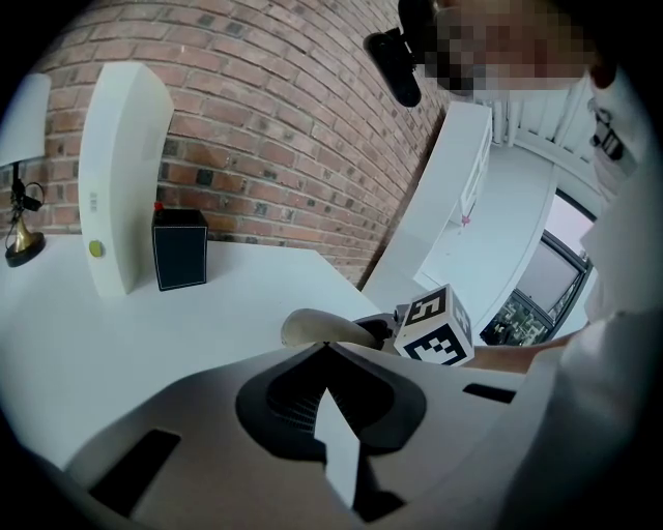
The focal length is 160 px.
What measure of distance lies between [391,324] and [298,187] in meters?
0.484

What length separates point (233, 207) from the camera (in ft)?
1.313

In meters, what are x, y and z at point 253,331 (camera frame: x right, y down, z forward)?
(-0.121, 0.107, 0.223)

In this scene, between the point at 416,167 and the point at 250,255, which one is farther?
the point at 416,167

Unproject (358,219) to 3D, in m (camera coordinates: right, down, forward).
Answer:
(0.147, -0.223, 0.760)

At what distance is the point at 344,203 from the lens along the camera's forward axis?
0.647 m

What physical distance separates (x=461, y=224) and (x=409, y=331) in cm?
148.5

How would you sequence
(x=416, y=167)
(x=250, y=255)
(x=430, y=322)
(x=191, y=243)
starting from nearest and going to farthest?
(x=430, y=322), (x=191, y=243), (x=250, y=255), (x=416, y=167)

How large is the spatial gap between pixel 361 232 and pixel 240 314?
0.717 m

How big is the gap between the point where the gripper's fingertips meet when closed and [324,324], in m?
0.122

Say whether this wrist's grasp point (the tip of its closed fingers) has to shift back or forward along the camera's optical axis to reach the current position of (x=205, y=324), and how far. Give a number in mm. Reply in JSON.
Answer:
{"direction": "forward", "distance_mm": 82}

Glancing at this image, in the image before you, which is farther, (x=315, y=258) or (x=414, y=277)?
(x=414, y=277)

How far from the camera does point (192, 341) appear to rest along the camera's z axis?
0.526 ft

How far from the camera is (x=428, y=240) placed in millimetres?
768

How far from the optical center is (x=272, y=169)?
0.407 m

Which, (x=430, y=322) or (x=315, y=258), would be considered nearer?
(x=430, y=322)

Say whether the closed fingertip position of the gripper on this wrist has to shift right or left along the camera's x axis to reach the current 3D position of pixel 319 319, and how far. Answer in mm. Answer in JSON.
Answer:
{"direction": "left", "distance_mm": 23}

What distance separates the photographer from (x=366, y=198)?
2.318ft

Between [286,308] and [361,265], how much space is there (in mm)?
781

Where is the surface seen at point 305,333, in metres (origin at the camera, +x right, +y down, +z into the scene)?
(-0.035, 0.100, 0.213)

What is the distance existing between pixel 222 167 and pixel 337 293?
1.519 ft

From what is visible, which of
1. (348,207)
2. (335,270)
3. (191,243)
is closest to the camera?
(191,243)

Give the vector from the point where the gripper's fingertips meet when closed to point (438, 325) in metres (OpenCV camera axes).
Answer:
(0.093, 0.003, 0.012)

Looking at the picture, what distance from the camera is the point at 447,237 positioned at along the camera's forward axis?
124.3 cm

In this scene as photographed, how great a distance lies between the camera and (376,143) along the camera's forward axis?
55.3 centimetres

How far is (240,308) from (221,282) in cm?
8.3

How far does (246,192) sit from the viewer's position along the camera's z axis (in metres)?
0.398
